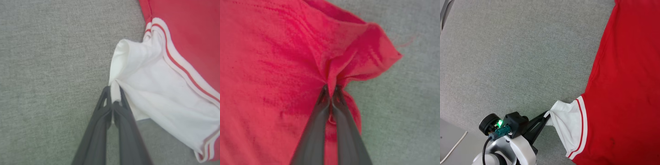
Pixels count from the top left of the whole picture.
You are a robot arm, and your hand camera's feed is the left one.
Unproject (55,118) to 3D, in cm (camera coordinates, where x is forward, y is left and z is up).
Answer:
(11.4, 4.7, -3.1)

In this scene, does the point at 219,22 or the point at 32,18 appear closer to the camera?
the point at 32,18

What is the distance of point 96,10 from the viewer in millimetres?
141

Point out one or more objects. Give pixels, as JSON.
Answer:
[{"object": "white sleeve", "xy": [160, 95]}]

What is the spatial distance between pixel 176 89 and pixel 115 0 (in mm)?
121

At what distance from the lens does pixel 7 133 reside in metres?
0.108

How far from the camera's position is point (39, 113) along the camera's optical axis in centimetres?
11.3

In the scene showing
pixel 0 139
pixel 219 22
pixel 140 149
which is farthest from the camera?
pixel 219 22

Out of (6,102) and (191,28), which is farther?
(191,28)

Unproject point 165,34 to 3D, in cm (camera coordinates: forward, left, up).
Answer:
(13.6, -6.0, 5.2)

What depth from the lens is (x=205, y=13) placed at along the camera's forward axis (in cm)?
15.4

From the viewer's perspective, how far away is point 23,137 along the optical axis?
10.9cm

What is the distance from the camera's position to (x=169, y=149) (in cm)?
12.0

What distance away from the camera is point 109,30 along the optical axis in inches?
5.34

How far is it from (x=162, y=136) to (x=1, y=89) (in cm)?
15.2

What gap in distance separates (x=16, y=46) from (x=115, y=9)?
4.26 inches

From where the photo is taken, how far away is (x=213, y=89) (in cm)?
12.5

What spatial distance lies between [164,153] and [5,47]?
18.1 cm
